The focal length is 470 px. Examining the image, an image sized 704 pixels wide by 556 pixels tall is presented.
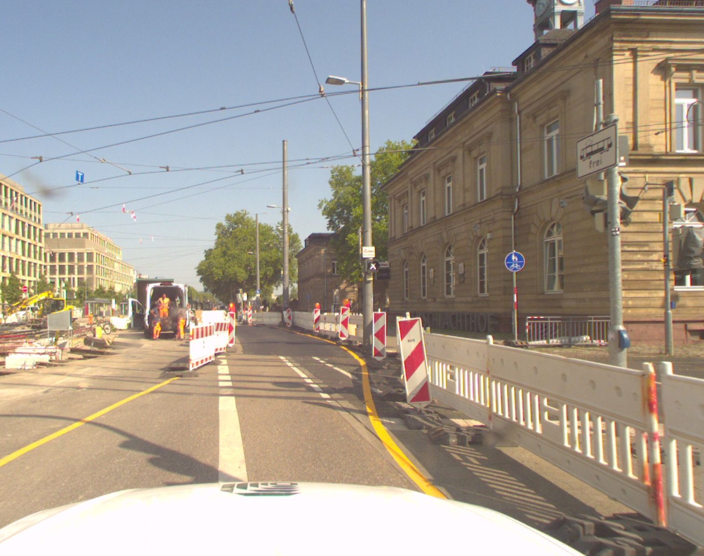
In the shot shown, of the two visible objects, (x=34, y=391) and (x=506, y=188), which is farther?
(x=506, y=188)

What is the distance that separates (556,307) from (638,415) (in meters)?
17.2

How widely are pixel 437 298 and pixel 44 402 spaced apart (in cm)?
2354

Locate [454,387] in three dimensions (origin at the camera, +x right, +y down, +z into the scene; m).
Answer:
(1.22, 1.39, 6.34)

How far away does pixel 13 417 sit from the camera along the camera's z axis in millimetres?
5399

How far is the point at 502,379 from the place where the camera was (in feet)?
16.9

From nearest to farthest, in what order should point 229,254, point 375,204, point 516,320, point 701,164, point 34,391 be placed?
point 34,391 < point 701,164 < point 516,320 < point 375,204 < point 229,254

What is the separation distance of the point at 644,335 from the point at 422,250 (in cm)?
1451

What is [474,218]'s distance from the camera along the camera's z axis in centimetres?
2427

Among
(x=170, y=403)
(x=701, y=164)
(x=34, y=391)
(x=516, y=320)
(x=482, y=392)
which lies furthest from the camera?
(x=516, y=320)

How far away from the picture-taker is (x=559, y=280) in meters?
20.0

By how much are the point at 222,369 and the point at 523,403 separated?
7152 millimetres

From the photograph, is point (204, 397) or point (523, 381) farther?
point (204, 397)

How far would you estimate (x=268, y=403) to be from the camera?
663cm

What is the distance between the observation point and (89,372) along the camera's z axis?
9384 mm

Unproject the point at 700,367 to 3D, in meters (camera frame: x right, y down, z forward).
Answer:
(7.31, 1.96, 12.00)

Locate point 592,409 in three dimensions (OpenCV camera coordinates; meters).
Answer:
(1.68, 0.96, 3.83)

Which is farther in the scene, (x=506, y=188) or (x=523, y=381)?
(x=506, y=188)

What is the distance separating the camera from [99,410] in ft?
19.5

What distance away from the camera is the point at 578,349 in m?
15.6

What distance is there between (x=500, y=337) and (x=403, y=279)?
1564 cm

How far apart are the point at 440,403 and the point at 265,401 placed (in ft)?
8.30

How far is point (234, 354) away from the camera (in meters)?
13.7
